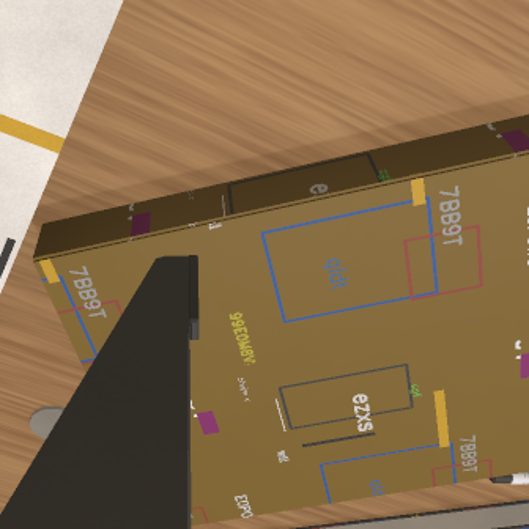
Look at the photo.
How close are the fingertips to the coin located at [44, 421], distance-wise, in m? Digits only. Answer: 0.225
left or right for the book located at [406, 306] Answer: right
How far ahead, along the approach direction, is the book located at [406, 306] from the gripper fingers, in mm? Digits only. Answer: 84
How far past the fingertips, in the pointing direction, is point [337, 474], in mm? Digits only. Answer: 83
